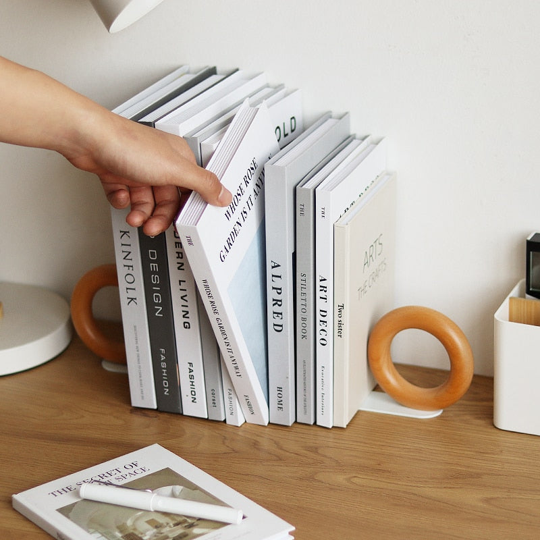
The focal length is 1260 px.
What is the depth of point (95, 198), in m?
1.317
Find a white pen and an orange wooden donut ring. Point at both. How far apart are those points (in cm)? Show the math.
White pen: at (157, 503), depth ≈ 97.8 cm
Orange wooden donut ring: at (439, 333), depth ≈ 110.7 cm
Offset across the image ≈ 26.8 cm
Depth offset = 110.7 - 97.8 = 12.9 cm
Distance = √(offset across the image² + depth offset²) = √(26.8² + 12.9²) = 29.7 cm
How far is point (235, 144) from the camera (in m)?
1.040
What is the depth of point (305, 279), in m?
1.079
